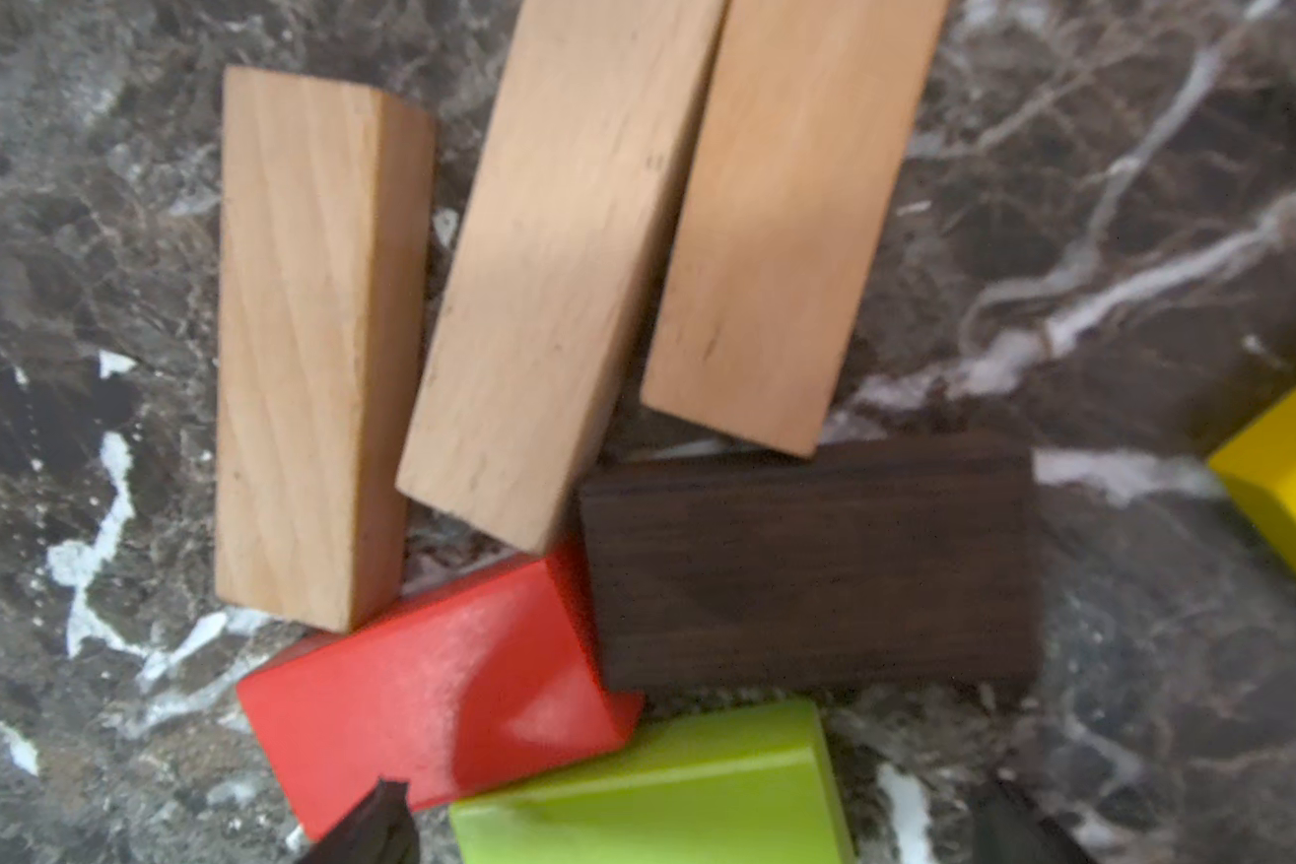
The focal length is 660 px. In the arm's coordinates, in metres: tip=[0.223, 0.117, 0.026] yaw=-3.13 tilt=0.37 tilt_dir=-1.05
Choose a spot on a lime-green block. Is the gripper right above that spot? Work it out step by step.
Lime-green block: pixel (659, 844)
Spot straight below the gripper: (696, 809)
Error right in the image ≈ -0.006 m
Error up in the image ≈ -0.006 m
Image right, in the arm's axes = (cos(yaw), sin(yaw)) = (cos(-3.13), sin(-3.13)) = (-1.000, -0.012)
Image up, in the arm's axes = (-sin(yaw), cos(yaw)) = (0.012, -1.000)
Move = error right × image right + error up × image up = -0.006 × (-1.000, -0.012) + (-0.006) × (0.012, -1.000) = (0.006, 0.006) m
Target = tip + move = (0.223, 0.117) + (0.006, 0.006) = (0.229, 0.123) m
Distance to move = √(0.006² + 0.006²) = 0.008 m
Lined up (within 0.02 m)? 0.008 < 0.02, so yes
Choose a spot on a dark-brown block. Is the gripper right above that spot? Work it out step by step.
Dark-brown block: pixel (816, 562)
Spot straight below the gripper: (696, 809)
Error right in the image ≈ 0.016 m
Error up in the image ≈ 0.037 m
Image right, in the arm's axes = (cos(yaw), sin(yaw)) = (cos(-3.13), sin(-3.13)) = (-1.000, -0.012)
Image up, in the arm's axes = (-sin(yaw), cos(yaw)) = (0.012, -1.000)
Move = error right × image right + error up × image up = 0.016 × (-1.000, -0.012) + 0.037 × (0.012, -1.000) = (-0.016, -0.037) m
Target = tip + move = (0.223, 0.117) + (-0.016, -0.037) = (0.207, 0.080) m
Distance to move = √((-0.016)² + (-0.037)²) = 0.040 m
Lined up (within 0.02 m)? 0.040 ≥ 0.02, so no
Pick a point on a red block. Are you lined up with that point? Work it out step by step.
Red block: pixel (436, 688)
Spot straight below the gripper: (696, 809)
Error right in the image ≈ -0.041 m
Error up in the image ≈ 0.014 m
Image right, in the arm's axes = (cos(yaw), sin(yaw)) = (cos(-3.13), sin(-3.13)) = (-1.000, -0.012)
Image up, in the arm's axes = (-sin(yaw), cos(yaw)) = (0.012, -1.000)
Move = error right × image right + error up × image up = -0.041 × (-1.000, -0.012) + 0.014 × (0.012, -1.000) = (0.041, -0.014) m
Target = tip + move = (0.223, 0.117) + (0.041, -0.014) = (0.264, 0.103) m
Distance to move = √(0.041² + (-0.014)²) = 0.043 m
Lined up (within 0.02 m)? 0.043 ≥ 0.02, so no
